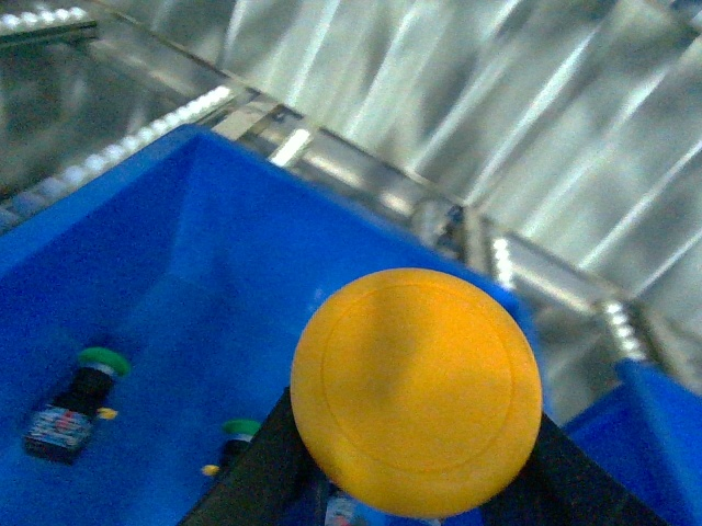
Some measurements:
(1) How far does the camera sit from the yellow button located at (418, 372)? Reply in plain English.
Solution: The camera is separated from the yellow button located at (418, 372) by 68 millimetres.
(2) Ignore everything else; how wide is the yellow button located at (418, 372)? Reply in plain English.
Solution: Edge to edge, the yellow button located at (418, 372) spans 40 millimetres.
